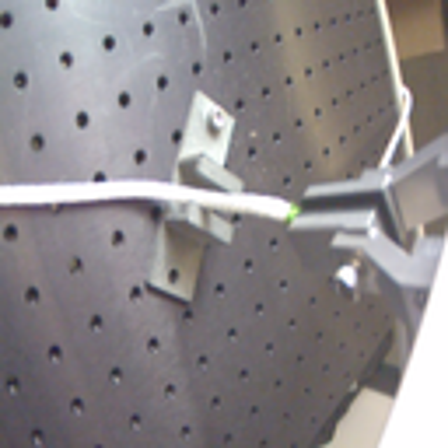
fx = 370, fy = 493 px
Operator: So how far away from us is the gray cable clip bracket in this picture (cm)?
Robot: 20.1 centimeters
